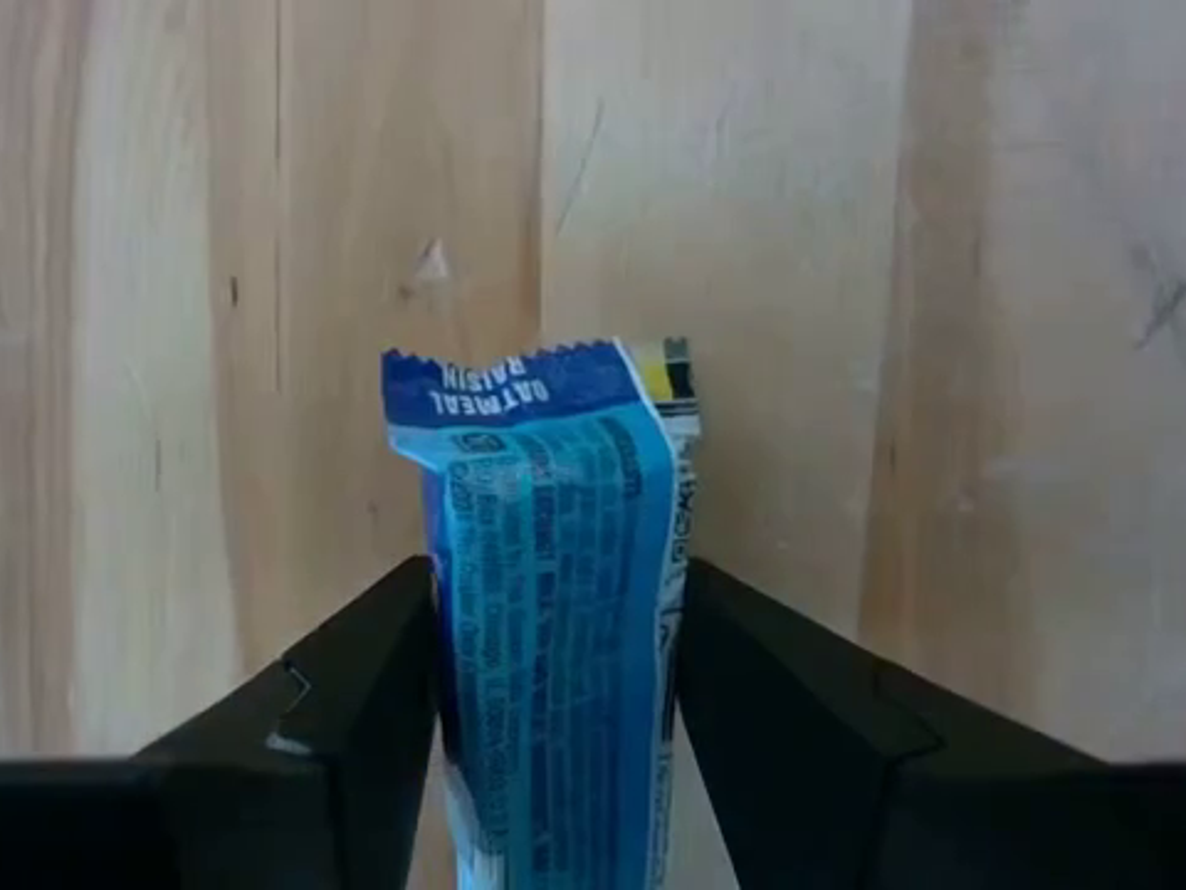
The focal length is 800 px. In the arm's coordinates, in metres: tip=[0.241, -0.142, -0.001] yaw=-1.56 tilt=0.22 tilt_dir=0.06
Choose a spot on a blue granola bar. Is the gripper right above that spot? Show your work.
Blue granola bar: pixel (549, 594)
Going straight down, the gripper lands at: (558, 592)
Offset right in the picture ≈ -0.002 m
Offset up in the picture ≈ 0.008 m
Picture right, in the arm's axes = (cos(yaw), sin(yaw)) = (cos(-1.56), sin(-1.56)) = (0.011, -1.000)
Picture up, in the arm's axes = (-sin(yaw), cos(yaw)) = (1.000, 0.011)
Move = offset right · picture right + offset up · picture up = -0.002 · (0.011, -1.000) + 0.008 · (1.000, 0.011) = (0.008, 0.002) m
Target = tip + move = (0.241, -0.142) + (0.008, 0.002) = (0.249, -0.140) m
Distance to move = √(0.008² + 0.002²) = 0.008 m
Lined up (within 0.02 m)? 0.008 < 0.02, so yes
